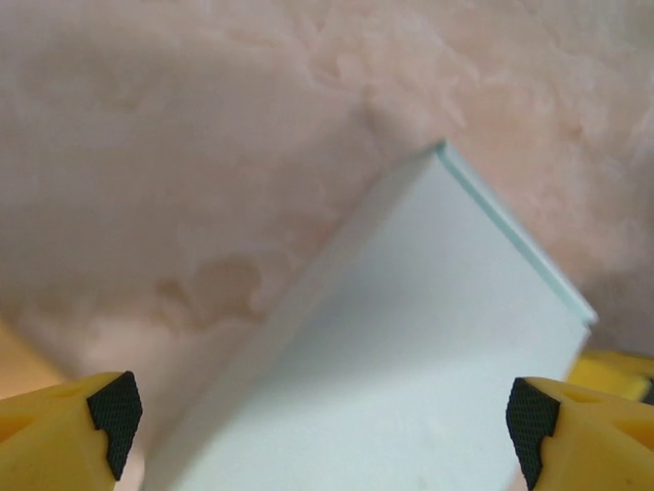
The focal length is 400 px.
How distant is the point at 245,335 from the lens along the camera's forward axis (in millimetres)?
157

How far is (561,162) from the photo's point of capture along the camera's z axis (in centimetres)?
22.4

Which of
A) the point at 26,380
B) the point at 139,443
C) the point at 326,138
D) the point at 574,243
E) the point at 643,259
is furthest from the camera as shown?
the point at 643,259

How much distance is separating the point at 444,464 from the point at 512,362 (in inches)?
1.77

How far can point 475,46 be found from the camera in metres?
0.206

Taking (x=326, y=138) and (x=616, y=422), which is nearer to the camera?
(x=616, y=422)

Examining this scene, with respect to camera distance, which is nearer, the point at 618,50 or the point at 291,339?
the point at 291,339

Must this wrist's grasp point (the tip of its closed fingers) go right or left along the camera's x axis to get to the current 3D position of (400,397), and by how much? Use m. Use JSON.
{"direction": "right", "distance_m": 0.026}

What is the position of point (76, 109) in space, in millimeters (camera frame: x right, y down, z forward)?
(-86, -49, 140)

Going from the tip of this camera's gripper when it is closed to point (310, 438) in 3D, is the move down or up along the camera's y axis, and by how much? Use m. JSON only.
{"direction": "down", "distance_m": 0.023}

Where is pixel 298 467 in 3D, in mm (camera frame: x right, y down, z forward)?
(-6, 66, 120)

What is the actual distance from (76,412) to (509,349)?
13.9 centimetres

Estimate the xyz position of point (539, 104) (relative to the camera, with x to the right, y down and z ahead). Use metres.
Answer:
(0.121, -0.080, 0.220)

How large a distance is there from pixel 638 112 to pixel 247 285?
26.6 centimetres

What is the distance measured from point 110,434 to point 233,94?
127 mm

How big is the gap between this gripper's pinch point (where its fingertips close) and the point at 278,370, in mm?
29

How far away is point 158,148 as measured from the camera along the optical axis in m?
0.149

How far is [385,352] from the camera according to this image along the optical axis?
132mm

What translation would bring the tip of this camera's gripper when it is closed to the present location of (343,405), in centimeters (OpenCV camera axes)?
(0.7, 1.5, 3.2)

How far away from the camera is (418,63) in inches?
7.60

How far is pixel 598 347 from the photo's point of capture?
22.6cm

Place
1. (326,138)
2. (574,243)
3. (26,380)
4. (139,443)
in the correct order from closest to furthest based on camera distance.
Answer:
(26,380) → (139,443) → (326,138) → (574,243)

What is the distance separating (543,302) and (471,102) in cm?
10.7

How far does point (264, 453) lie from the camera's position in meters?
0.117

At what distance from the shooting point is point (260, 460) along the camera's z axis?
0.381 feet

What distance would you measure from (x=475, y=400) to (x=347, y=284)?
0.065 metres
